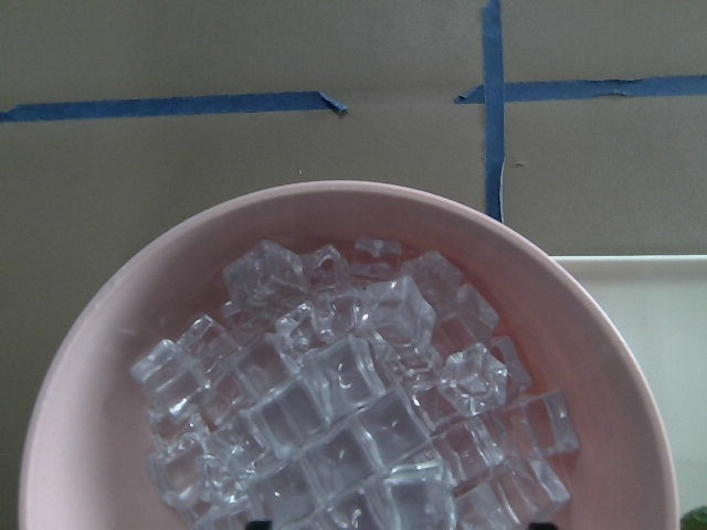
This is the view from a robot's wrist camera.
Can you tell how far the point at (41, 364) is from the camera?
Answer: I'd say 0.273 m.
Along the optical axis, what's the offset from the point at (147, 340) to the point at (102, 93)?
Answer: By about 0.080 m.
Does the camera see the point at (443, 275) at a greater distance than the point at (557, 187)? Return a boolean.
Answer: false
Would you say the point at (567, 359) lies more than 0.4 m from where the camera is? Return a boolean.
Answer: false
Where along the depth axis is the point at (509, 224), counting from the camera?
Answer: Roughly 0.257 m from the viewpoint.
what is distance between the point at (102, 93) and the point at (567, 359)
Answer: Roughly 0.267 m in a straight line.
